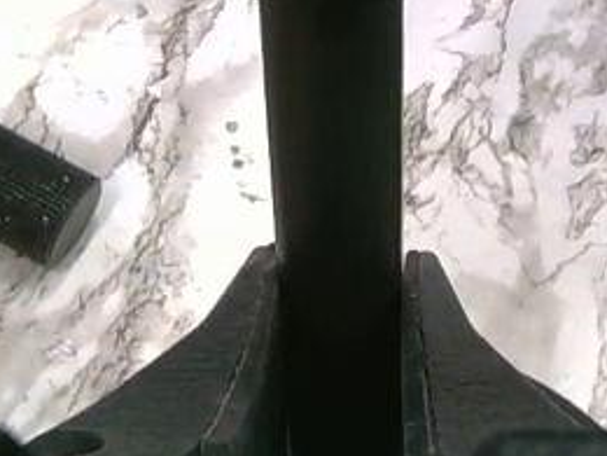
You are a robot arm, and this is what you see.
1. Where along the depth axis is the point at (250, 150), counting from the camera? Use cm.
40.8 centimetres
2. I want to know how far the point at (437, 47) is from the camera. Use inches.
17.8 inches
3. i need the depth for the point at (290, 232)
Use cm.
11.5 centimetres
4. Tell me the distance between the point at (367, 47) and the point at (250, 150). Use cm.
31.1 centimetres
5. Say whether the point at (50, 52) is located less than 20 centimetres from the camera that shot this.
Nope
